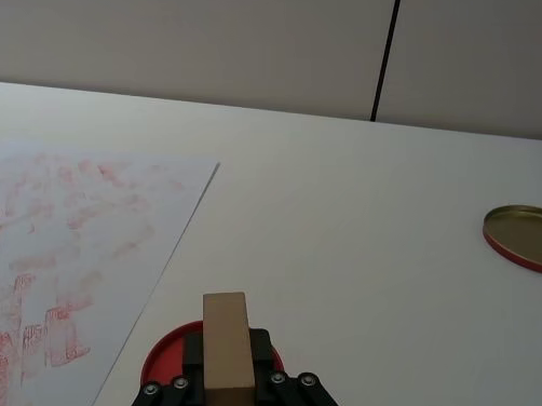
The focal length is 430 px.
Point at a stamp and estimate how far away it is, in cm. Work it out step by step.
Pixel: (228, 356)
Endpoints: (203, 362), (253, 359)
Size in pixels = √((253 - 203)² + (362 - 359)²) = 50 px
Actual size ≈ 1.7 cm
Distance = focal length × actual size / size in pixels = 430 × 1.7 / 50 = 14.6 cm
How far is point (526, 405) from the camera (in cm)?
18.8
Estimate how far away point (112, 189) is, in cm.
33.1
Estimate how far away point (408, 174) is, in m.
0.336
